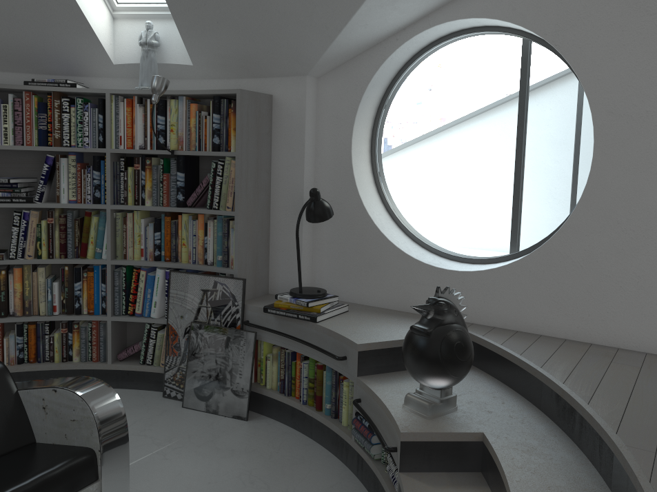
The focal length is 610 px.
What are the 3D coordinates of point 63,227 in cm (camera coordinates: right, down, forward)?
(-181, -13, 417)

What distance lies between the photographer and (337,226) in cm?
406

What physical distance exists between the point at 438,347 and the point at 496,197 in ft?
70.6

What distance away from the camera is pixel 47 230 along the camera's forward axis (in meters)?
4.18

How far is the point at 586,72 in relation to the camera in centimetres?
315

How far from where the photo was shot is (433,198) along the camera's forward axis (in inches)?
942

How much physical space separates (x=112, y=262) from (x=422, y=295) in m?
2.11

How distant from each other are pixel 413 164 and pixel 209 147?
20.6 meters

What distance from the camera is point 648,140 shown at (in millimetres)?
3030

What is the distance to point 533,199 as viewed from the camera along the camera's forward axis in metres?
38.9

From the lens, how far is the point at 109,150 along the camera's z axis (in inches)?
161

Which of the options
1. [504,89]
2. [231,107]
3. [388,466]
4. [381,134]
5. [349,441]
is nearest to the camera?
[388,466]

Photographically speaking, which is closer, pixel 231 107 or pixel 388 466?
pixel 388 466

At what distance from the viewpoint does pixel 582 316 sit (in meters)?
3.29

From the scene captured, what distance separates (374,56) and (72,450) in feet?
8.95

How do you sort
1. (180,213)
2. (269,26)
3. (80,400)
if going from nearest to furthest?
(80,400) < (269,26) < (180,213)

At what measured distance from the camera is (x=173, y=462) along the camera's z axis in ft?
10.8

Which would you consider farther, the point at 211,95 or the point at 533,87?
the point at 533,87

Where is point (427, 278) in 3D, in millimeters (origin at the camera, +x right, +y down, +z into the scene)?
(609, 200, 3753)

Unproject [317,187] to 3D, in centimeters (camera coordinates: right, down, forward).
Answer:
(-7, -39, 412)

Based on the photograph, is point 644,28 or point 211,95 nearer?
point 644,28

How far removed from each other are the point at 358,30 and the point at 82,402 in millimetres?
2418

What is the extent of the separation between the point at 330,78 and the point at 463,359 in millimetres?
2145
